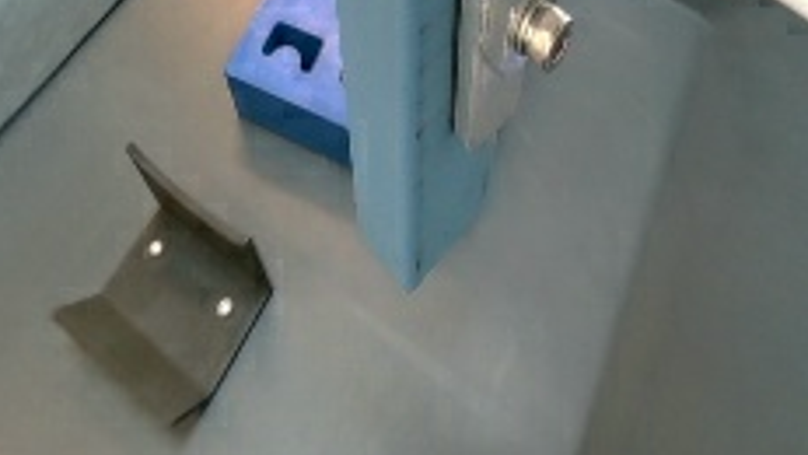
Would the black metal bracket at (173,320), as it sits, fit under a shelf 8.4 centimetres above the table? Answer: yes
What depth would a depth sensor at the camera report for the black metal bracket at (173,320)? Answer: roughly 43.2 centimetres
